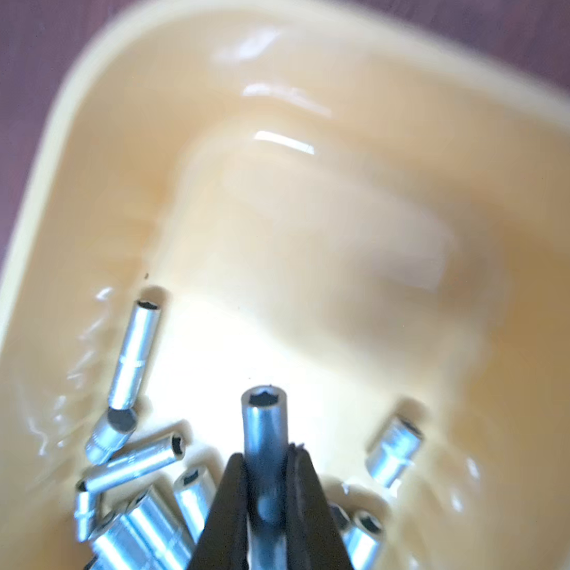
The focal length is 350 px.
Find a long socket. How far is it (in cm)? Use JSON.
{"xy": [153, 456], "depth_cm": 15.1}
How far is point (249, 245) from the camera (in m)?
0.144
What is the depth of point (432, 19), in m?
0.133
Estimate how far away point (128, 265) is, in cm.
14.6
